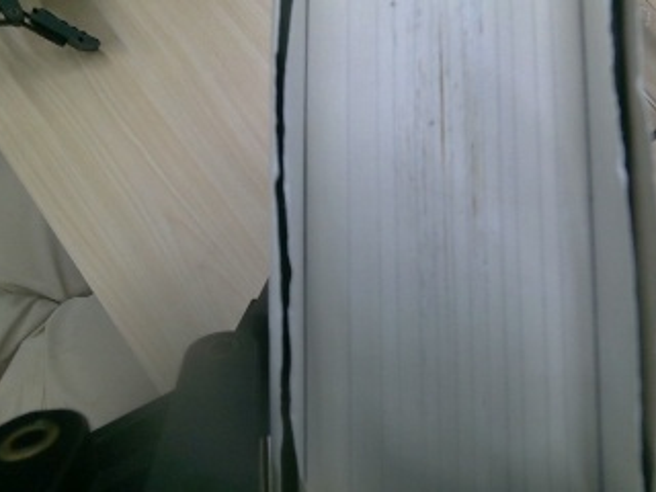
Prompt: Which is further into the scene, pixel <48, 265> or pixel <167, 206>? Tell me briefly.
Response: Pixel <48, 265> is further.

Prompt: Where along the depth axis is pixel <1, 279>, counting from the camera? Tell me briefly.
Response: It's roughly 410 mm from the lens.

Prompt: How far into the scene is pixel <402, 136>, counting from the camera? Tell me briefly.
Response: 64 mm from the camera.

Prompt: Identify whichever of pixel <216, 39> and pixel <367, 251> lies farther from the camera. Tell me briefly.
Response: Looks like pixel <216, 39>.

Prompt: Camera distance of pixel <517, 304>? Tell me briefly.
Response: Somewhere near 61 mm.

